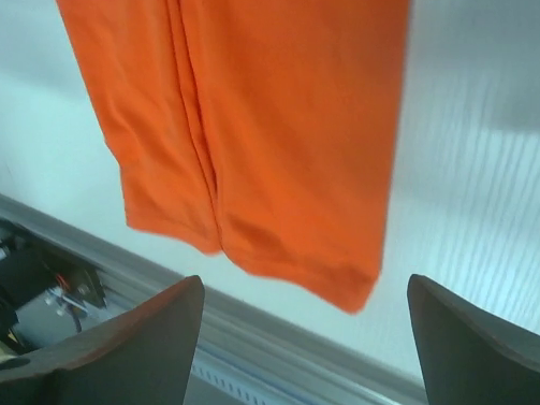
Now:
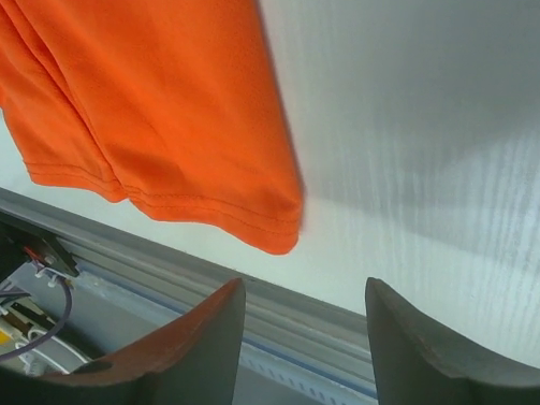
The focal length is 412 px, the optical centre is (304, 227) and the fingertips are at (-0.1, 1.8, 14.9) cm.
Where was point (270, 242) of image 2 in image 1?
[347, 303]
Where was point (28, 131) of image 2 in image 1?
[142, 188]
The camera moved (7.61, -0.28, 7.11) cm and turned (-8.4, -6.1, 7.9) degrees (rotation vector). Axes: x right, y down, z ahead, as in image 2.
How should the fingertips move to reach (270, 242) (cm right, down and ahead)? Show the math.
Same point in image 1: (347, 303)
Lens distortion: small
With the camera's turn undone = (347, 303) rotated by (8.4, 6.1, -7.9) degrees = (397, 233)
Parallax in x = 397 - 270 = 127 px
Pixels from centre = 397 - 304 = 93 px
Depth = (focal length × move right - pixels from centre × move ahead) / parallax = (412 × 7.61 - 93 × 7.11) / 127 = (3135.32 - 661.23) / 127 = 2474.09 / 127 = 19.5 cm
Right of the camera = (x - centre x) × depth / focal length = (270 - 304) × 19.5 / 412 = -1.6 cm
Down from the camera = (y - centre y) × depth / focal length = (242 - 227) × 19.5 / 412 = 0.7 cm
From the fingertips = (right, down, depth) - fingertips = (-1.6, 0.7, 19.5) - (-0.1, 1.8, 14.9) = (-1.5, -1.1, 4.6) cm
Would the fingertips close on that exact spot? no
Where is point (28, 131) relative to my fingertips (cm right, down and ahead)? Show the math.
Same point in image 1: (142, 188)
Lens distortion: small
With the camera's turn undone = (142, 188) rotated by (8.4, 6.1, -7.9) degrees = (180, 148)
Parallax in x = 180 - 28 = 152 px
Pixels from centre = 180 - 304 = -124 px
Depth = (focal length × move right - pixels from centre × move ahead) / parallax = (412 × 7.61 - (-124) × 7.11) / 152 = (3135.32 - (-881.64)) / 152 = 4016.96 / 152 = 26.4 cm
Right of the camera ≈ -17.9 cm
Down from the camera ≈ -6.1 cm
From the fingertips = (right, down, depth) - fingertips = (-17.9, -6.1, 26.4) - (-0.1, 1.8, 14.9) = (-17.8, -7.9, 11.5) cm
Would the fingertips close on that exact spot? no
